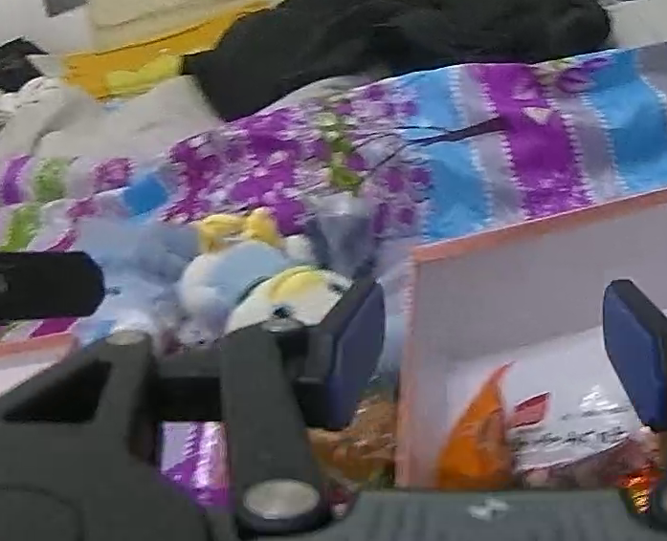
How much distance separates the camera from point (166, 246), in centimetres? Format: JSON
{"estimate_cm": 77.3}
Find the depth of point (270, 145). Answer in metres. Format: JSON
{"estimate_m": 0.855}
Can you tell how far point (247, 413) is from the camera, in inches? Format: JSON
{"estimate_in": 3.2}
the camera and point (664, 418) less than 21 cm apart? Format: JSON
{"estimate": true}
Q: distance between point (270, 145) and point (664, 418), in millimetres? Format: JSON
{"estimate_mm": 791}
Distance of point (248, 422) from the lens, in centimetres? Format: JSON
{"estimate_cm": 7.9}
